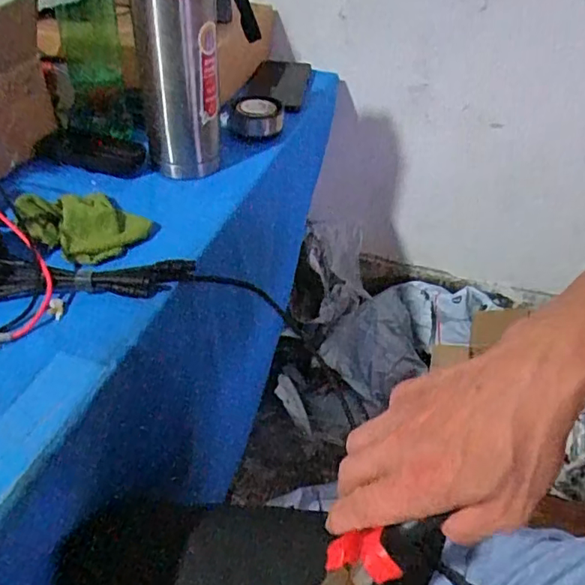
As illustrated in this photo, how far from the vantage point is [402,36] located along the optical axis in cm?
78.7

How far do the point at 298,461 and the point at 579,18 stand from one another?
80.0 centimetres

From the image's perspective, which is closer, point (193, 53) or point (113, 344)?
point (113, 344)

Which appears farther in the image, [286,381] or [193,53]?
[286,381]

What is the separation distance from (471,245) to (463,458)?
31.19 inches

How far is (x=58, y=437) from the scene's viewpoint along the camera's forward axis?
355mm

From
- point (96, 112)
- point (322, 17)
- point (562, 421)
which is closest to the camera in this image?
point (562, 421)

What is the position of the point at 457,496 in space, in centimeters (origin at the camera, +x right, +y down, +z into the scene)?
(8.1, 10.0, 27.4)

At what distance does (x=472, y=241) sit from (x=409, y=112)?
0.279 metres

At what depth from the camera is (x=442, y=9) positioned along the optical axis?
2.520 ft

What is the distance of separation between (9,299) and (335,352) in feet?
2.141

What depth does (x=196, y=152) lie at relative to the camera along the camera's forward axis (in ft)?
1.977

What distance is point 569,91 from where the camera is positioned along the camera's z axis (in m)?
0.796

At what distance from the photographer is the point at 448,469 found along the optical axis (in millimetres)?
276

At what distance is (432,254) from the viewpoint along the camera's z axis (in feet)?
3.370

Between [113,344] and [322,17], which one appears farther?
[322,17]

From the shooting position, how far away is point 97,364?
0.403 meters

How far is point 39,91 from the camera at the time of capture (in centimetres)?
59.8

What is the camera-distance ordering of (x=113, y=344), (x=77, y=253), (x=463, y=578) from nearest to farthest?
(x=463, y=578) < (x=113, y=344) < (x=77, y=253)

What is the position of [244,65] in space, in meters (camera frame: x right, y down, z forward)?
(-0.078, -0.369, 0.910)

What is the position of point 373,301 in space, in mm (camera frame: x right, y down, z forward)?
(148, 16, 1024)

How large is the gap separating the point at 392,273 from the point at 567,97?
1.333ft

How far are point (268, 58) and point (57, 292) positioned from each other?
1.932 feet
